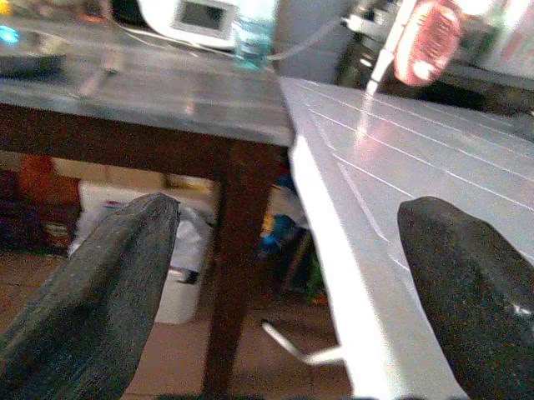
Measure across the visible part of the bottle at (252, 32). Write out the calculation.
Real span ≈ 7.1 cm
Opposite edges: (236, 31), (273, 35)
Apparent span = sqrt((273 - 236)^2 + (35 - 31)^2) = 37 px
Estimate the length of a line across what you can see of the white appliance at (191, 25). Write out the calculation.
Real span ≈ 17.2 cm
Opposite edges: (148, 25), (232, 25)
Apparent span = 232 - 148 = 84 px
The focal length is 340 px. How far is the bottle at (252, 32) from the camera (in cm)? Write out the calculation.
Depth = focal length * real span / apparent span = 340 * 7.1 / 37 = 65.2 cm
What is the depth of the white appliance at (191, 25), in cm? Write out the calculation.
Depth = focal length * real span / apparent span = 340 * 17.2 / 84 = 69.6 cm
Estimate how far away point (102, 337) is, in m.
0.060
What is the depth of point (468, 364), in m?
0.070
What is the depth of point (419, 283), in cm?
9.2
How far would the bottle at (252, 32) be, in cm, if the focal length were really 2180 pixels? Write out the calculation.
Depth = focal length * real span / apparent span = 2180 * 7.1 / 37 = 418.3 cm
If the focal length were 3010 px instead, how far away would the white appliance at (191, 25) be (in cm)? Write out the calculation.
Depth = focal length * real span / apparent span = 3010 * 17.2 / 84 = 616.3 cm
